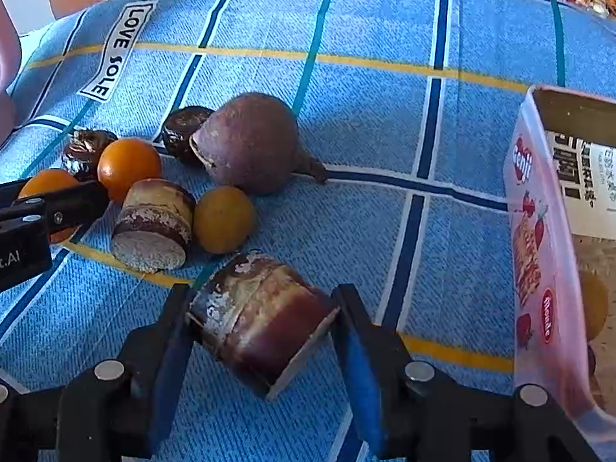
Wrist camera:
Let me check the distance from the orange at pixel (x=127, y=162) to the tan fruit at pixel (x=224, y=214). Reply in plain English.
The segment joining the orange at pixel (x=127, y=162) and the tan fruit at pixel (x=224, y=214) has a length of 0.062 metres.
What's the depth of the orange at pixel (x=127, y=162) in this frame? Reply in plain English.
From where the picture was taken, the orange at pixel (x=127, y=162) is about 0.189 metres away.
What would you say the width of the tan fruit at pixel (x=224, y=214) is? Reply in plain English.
A gripper closing on the tan fruit at pixel (x=224, y=214) needs an opening of about 0.026 metres.
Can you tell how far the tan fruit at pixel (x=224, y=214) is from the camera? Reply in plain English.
The distance from the camera to the tan fruit at pixel (x=224, y=214) comes out to 0.162 metres.
